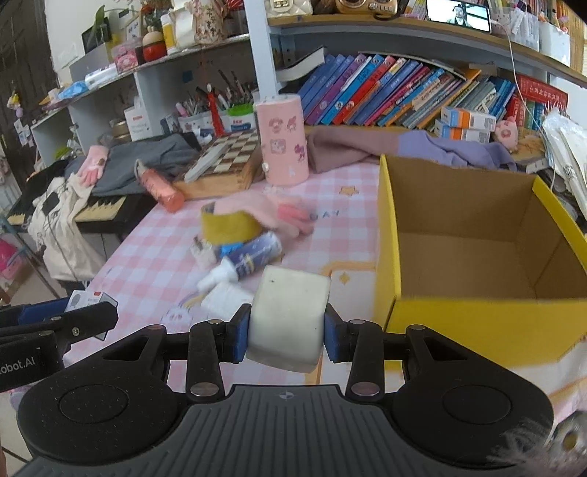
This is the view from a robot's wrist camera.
> How far off is the spot at 92,284 from whoever took this picture?
14.3 inches
> Is the spot at 345,464 or the spot at 180,97 the nearer one?
the spot at 345,464
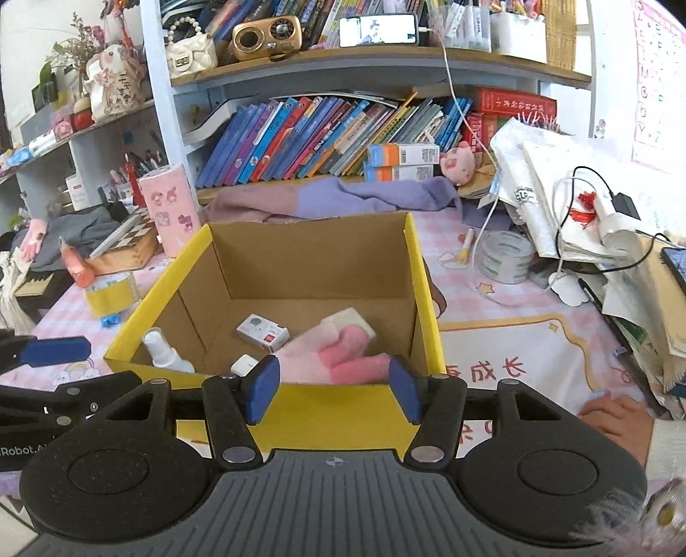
> How far off is the spot at 408,76 from whoever took this picture?
25.5 inches
> Is the spot at 536,312 or the spot at 410,198 the nearer one?
the spot at 536,312
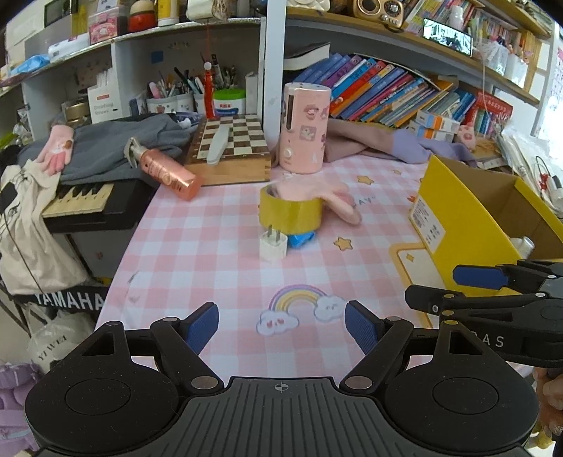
> How far off is the spot at 312,158 from whoever took this picture?
18.1 inches
> Is the spot at 349,382 or the spot at 169,176 the nearer one?
the spot at 349,382
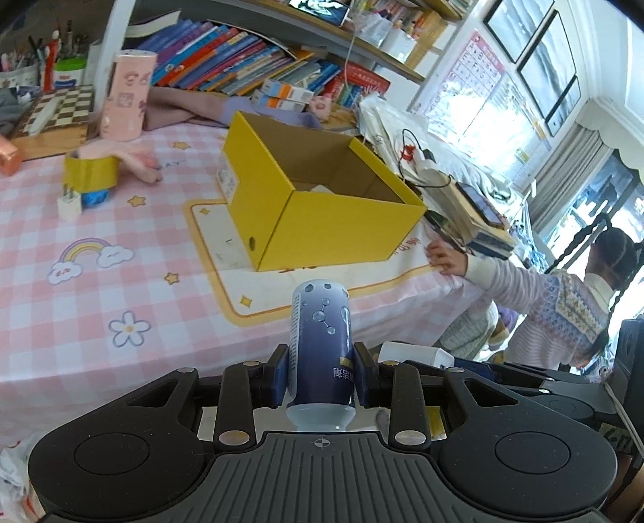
> How far off is the spot at 277,380 from whoever took this picture?
4.1 inches
> Is the spot at 263,478 or the spot at 345,44 the nearer one?
the spot at 263,478
